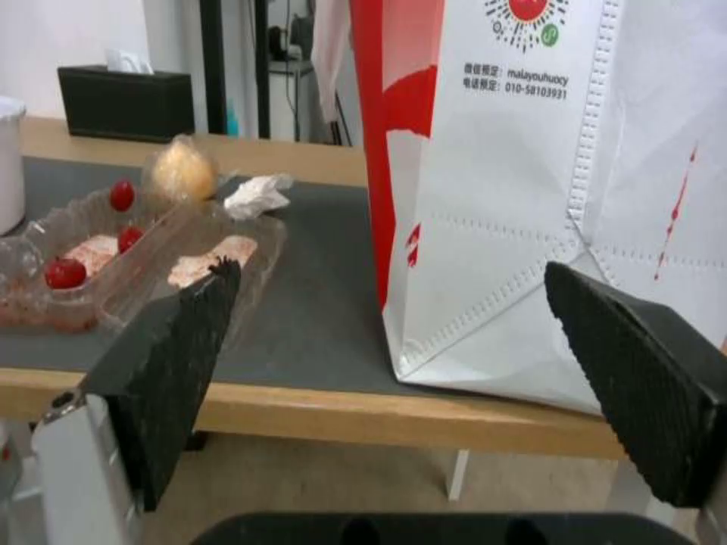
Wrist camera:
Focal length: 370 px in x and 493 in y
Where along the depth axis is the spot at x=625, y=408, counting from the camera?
It's about 8.7cm away.

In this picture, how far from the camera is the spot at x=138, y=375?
Close to 7.5cm.

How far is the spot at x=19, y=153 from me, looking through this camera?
Roughly 39.0cm.

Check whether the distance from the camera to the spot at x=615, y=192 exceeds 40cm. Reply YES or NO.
NO

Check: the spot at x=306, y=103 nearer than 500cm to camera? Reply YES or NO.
YES

